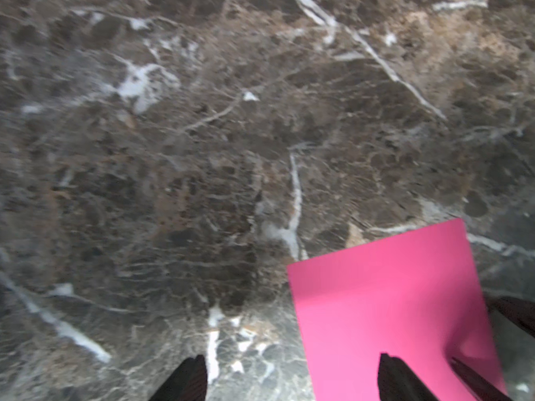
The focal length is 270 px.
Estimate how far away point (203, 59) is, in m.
0.157
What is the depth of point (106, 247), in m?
0.143
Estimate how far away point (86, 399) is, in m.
0.137
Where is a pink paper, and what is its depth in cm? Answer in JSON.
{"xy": [389, 296], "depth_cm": 16.2}
